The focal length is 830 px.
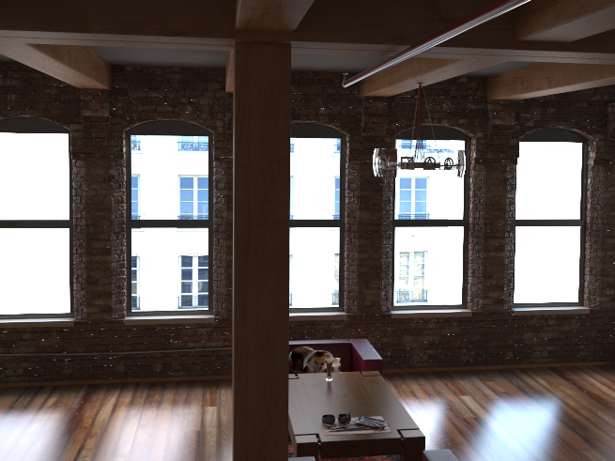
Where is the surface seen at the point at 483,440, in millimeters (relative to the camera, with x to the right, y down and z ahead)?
(1545, 1850, 7275)

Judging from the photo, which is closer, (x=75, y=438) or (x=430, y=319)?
(x=75, y=438)

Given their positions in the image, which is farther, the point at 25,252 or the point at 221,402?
the point at 25,252

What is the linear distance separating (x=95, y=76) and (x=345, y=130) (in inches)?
110

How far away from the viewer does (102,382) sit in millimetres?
9176

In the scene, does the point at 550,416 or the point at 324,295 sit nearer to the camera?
the point at 550,416

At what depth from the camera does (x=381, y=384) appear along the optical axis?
709 cm

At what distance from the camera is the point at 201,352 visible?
30.4 feet

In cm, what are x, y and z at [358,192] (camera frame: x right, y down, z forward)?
(57, -43, 930)

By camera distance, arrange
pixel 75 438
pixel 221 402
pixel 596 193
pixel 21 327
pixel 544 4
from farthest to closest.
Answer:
pixel 596 193
pixel 21 327
pixel 221 402
pixel 75 438
pixel 544 4

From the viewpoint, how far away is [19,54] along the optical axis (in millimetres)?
5559

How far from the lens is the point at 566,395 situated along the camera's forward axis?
28.2ft

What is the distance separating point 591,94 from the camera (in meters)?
9.43

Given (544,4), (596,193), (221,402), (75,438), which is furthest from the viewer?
(596,193)

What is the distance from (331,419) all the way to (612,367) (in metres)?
5.00

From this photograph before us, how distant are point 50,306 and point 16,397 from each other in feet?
3.38

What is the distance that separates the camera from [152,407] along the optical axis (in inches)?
329

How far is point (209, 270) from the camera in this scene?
9.37 meters

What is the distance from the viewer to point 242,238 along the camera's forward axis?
4405 millimetres

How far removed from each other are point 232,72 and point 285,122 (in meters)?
2.29

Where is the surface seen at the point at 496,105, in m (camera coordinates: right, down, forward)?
(2.11, -1.40, 9.14)

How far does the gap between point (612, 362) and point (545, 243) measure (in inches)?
65.4

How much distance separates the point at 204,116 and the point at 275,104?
4.77 m
